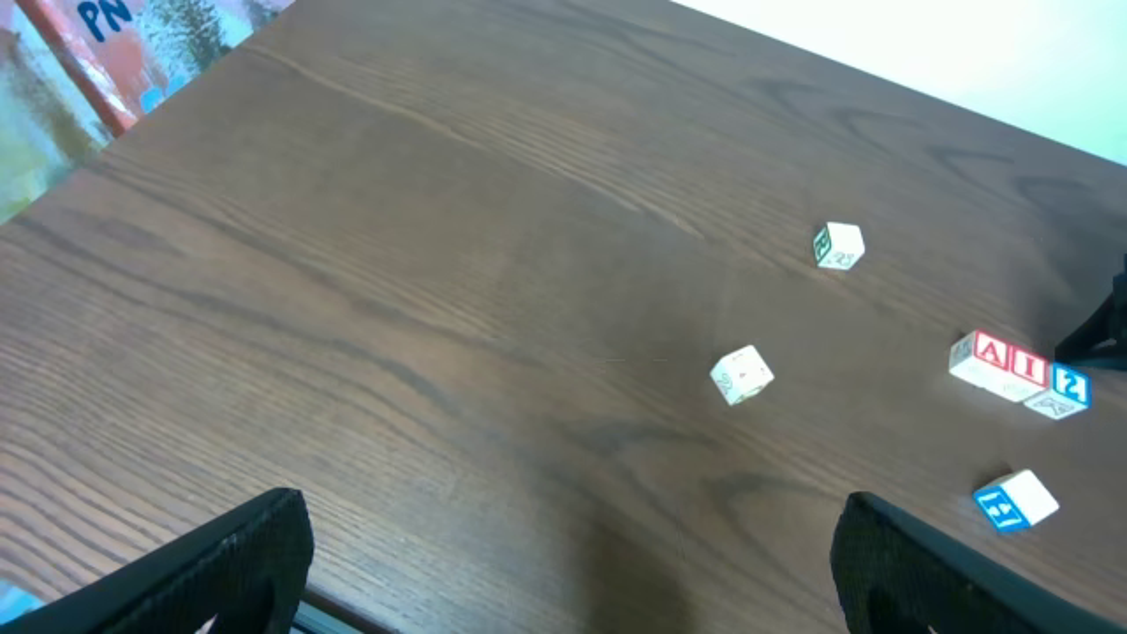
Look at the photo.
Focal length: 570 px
> If x-coordinates increased from the right edge toward the left edge, would the white cube at (x=742, y=375) have a higher x-coordinate than the red-edged block at (x=992, y=363)?
[a] yes [b] no
a
> If this photo were mirrored left-to-right, would the white cube at (x=742, y=375) appear on the right or left of the red-edged block at (x=992, y=363)?
[a] right [b] left
a
